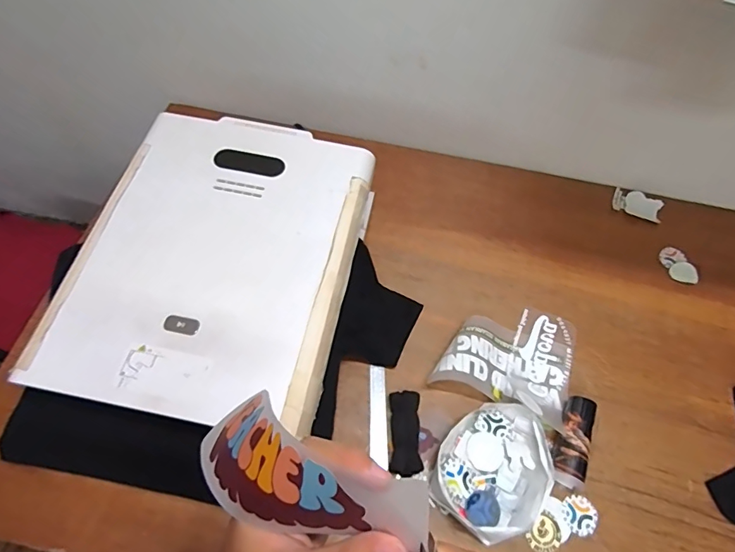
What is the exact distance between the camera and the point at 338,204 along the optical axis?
0.74 m

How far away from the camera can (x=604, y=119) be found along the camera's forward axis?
1.00 metres

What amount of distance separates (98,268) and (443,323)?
57.7cm

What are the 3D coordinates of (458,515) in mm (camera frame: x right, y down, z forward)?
(134, 352, 657)

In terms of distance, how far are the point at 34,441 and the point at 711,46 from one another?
1.38 metres

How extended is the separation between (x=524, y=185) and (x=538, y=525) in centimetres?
69.5

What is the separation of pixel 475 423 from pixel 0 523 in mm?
731

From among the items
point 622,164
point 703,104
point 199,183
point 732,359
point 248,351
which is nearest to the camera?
point 248,351

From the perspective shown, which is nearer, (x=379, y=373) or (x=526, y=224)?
(x=379, y=373)

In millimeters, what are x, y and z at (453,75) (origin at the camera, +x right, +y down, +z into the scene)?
(182, -428, 950)

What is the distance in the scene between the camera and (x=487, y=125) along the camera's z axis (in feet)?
3.39

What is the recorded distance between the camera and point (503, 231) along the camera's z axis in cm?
95.7

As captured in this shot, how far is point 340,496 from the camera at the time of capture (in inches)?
8.41

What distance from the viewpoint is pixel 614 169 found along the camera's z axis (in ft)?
3.49

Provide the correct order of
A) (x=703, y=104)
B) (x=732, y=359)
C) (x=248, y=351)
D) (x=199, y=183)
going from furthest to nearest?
(x=703, y=104) → (x=732, y=359) → (x=199, y=183) → (x=248, y=351)

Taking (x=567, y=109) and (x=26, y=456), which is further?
(x=567, y=109)

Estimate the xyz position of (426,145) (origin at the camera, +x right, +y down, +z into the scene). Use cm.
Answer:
(14.1, -31.0, 106.5)

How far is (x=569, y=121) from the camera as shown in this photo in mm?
1015

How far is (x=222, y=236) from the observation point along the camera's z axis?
0.71 meters

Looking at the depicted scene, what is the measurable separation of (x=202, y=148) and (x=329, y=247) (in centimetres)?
29.1

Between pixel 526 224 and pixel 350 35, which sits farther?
pixel 526 224

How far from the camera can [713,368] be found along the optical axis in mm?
825

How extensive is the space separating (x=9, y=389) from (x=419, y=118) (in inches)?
36.06
